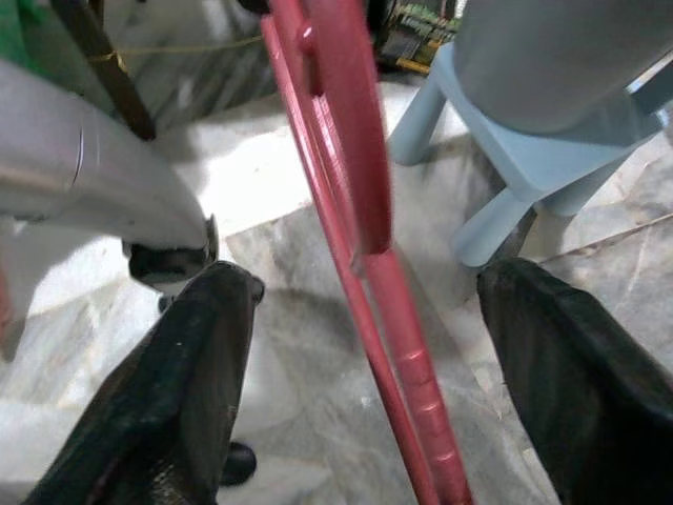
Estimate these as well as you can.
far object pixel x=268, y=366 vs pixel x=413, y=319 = pixel x=268, y=366
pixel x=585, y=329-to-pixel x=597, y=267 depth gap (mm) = 813
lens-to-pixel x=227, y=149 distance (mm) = 898
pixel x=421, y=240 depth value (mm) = 870
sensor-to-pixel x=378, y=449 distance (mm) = 741
